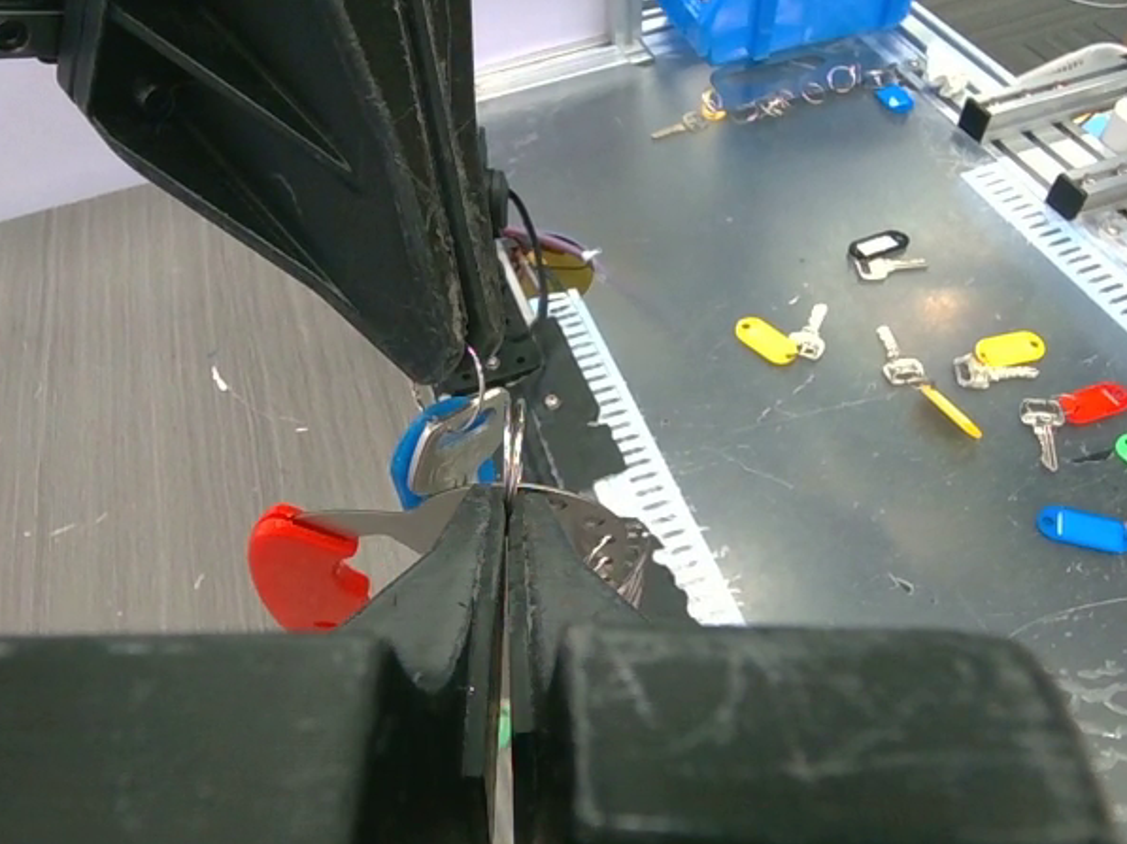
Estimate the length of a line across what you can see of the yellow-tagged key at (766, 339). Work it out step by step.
Physical size ~ 4.7 cm
Edges: (738, 321), (793, 358)
Size in pixels = sqrt((793 - 738)**2 + (358 - 321)**2) = 66 px
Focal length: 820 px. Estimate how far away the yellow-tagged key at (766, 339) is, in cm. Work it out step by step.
Depth = focal length * physical size / size in pixels = 820 * 4.7 / 66 = 58.4 cm
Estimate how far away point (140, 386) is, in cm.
61.8
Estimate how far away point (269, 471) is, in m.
0.558
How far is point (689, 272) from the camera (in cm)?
62.9
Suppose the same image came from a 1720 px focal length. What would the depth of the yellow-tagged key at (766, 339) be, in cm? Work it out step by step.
Depth = focal length * physical size / size in pixels = 1720 * 4.7 / 66 = 122.5 cm
